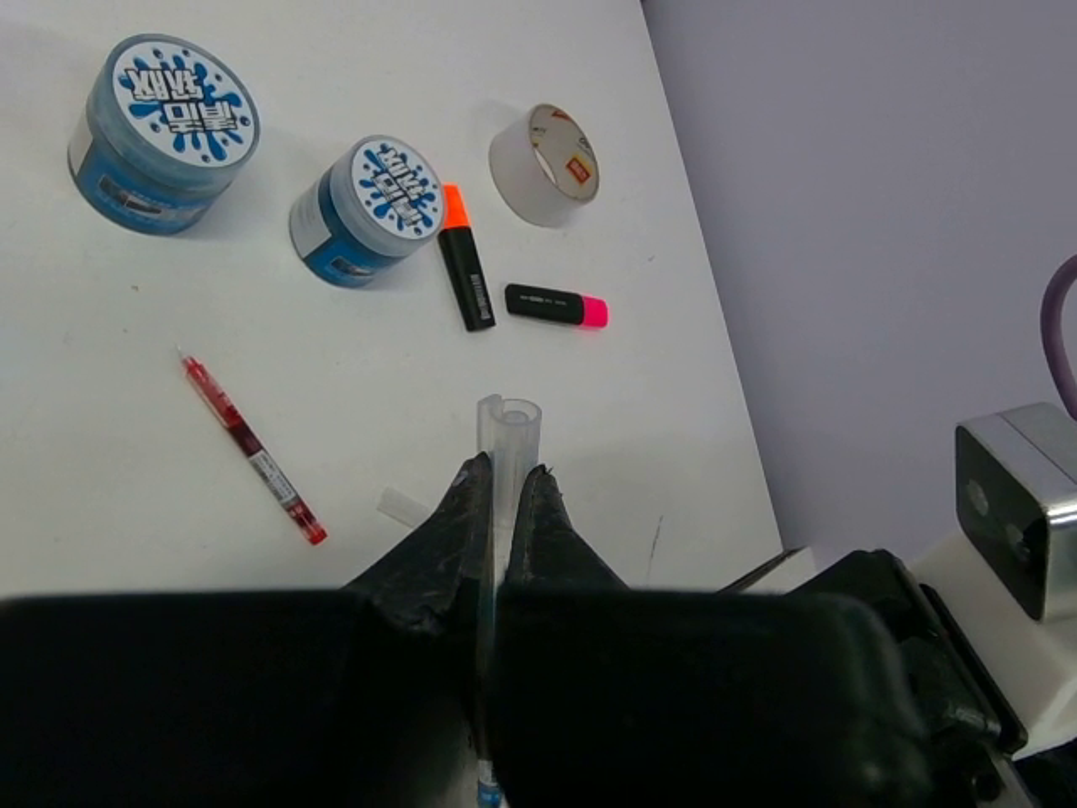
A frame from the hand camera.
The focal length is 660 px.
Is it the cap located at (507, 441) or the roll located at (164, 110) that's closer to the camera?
cap
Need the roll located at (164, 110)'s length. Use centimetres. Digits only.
9.1
